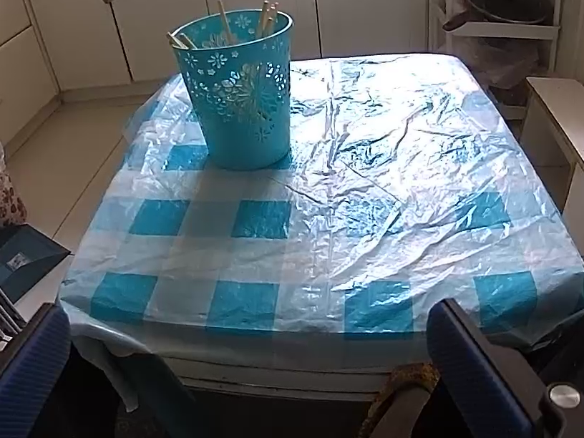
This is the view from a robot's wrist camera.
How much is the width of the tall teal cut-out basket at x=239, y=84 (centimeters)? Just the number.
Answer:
10.9
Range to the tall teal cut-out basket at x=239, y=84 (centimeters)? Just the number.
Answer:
43.4
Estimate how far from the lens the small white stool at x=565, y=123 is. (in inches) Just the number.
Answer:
29.6
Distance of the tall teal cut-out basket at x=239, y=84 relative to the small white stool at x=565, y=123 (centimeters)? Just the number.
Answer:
74.8
